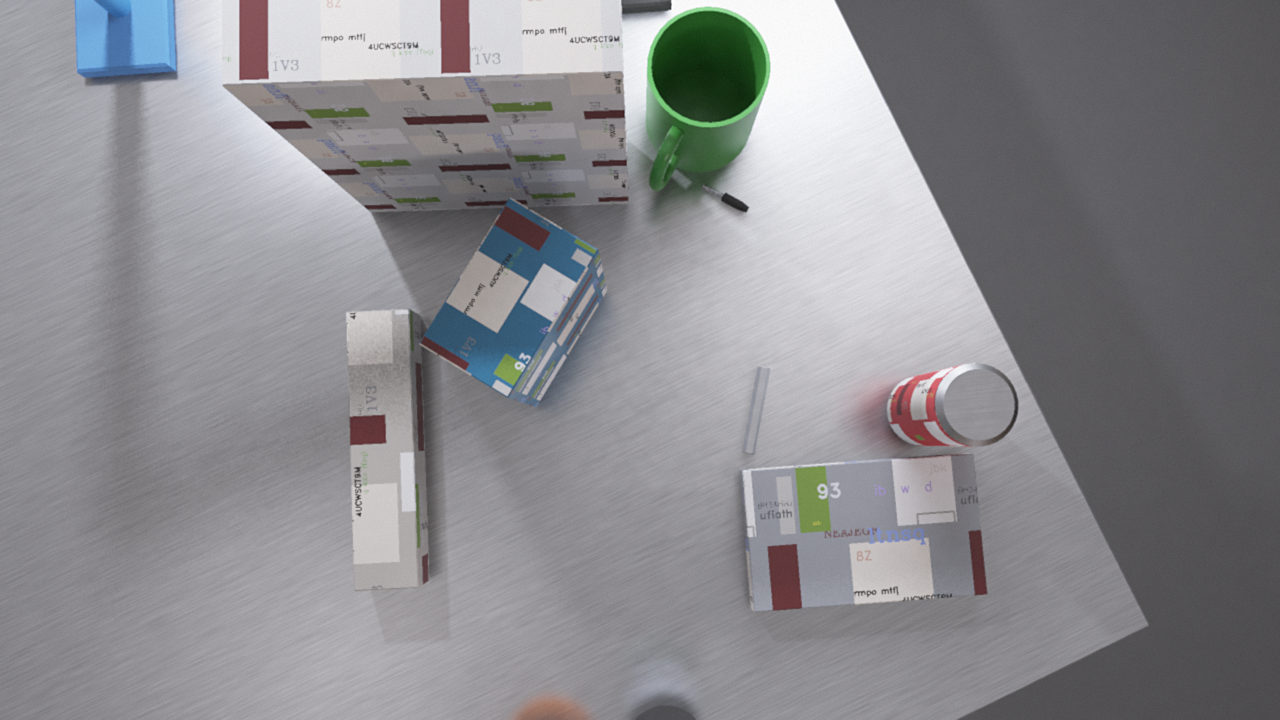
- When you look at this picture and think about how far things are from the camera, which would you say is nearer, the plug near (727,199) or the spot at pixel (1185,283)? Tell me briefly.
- The plug near (727,199), I think.
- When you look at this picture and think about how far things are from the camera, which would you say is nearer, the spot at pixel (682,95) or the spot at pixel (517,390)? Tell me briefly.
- The spot at pixel (517,390), I think.
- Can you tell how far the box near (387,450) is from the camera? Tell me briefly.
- Roughly 73.3 centimetres from the viewpoint.
